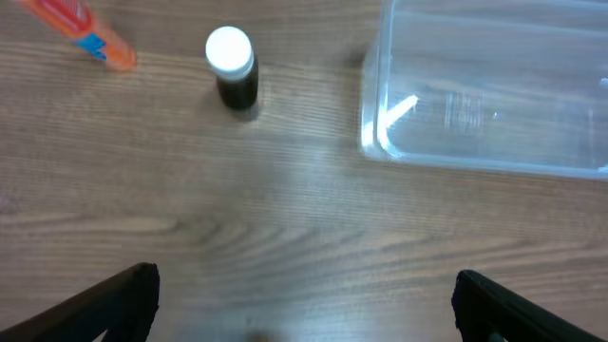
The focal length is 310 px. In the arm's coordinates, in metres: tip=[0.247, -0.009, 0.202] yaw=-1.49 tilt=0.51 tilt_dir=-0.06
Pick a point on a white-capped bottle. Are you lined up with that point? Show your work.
White-capped bottle: at (233, 70)
Spot straight below the gripper: (287, 216)
Gap right in the image ≈ -0.039 m
Gap up in the image ≈ 0.102 m
Image right, in the arm's axes = (cos(yaw), sin(yaw)) = (cos(-1.49), sin(-1.49)) = (0.081, -0.997)
Image up, in the arm's axes = (-sin(yaw), cos(yaw)) = (0.997, 0.081)
Move = gap right × image right + gap up × image up = -0.039 × (0.081, -0.997) + 0.102 × (0.997, 0.081) = (0.099, 0.047) m
Goal = tip + move = (0.247, -0.009) + (0.099, 0.047) = (0.346, 0.038) m
Length of the move = √(0.099² + 0.047²) = 0.110 m
Lined up (within 0.02 m)? 0.110 ≥ 0.02, so no
